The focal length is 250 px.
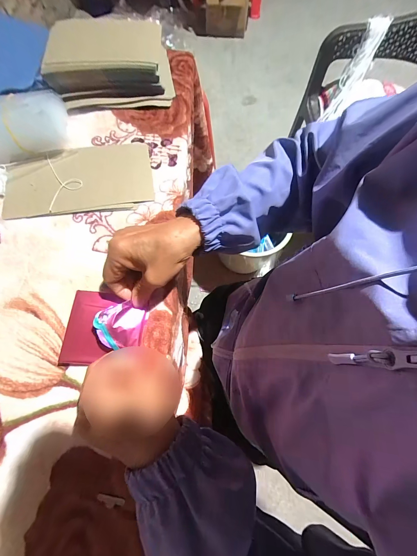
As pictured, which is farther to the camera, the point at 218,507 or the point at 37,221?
the point at 37,221

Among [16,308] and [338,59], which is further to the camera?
[338,59]

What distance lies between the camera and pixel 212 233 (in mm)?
276

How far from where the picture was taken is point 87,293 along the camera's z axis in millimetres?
309

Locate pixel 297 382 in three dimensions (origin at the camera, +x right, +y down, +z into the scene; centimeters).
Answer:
(7.4, 8.6, 20.6)

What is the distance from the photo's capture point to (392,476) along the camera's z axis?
0.384 feet

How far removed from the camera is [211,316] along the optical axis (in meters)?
0.533

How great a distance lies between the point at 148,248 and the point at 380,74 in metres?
1.100

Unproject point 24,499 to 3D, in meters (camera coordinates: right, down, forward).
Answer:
(-0.182, 0.219, 0.248)

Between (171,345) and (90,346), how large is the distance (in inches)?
3.68

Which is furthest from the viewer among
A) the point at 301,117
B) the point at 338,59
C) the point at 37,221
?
the point at 301,117

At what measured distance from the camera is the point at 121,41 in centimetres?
42.7

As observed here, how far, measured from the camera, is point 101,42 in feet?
1.418

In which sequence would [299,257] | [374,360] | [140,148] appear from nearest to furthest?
[374,360], [299,257], [140,148]

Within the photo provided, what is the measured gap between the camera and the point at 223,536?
0.180 meters

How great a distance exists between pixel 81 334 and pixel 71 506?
16.7cm

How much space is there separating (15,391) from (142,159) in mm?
354

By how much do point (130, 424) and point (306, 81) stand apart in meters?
2.352

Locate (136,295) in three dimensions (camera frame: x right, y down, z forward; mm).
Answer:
(-87, 21, 301)

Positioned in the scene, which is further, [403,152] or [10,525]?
[10,525]

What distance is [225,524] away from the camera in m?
0.184

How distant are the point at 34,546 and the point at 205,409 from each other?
0.827ft

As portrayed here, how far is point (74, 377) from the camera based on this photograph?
0.937 ft
